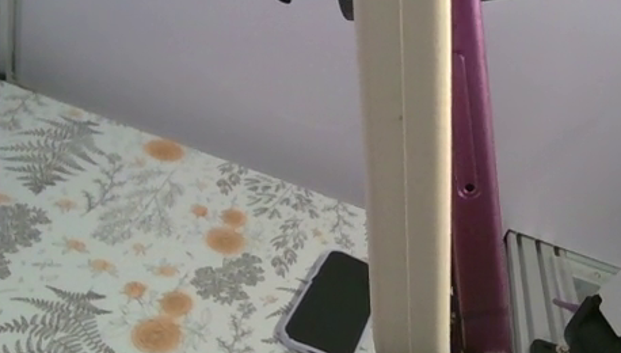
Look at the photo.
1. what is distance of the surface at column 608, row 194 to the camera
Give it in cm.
76.0 cm
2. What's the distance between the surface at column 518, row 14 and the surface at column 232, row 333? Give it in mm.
476 mm
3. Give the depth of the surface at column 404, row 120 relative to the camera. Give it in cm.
7.7 cm
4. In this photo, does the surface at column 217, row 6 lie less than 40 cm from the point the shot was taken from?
No
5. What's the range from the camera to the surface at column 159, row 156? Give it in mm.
752 mm
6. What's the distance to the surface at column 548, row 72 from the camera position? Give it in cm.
69.6 cm
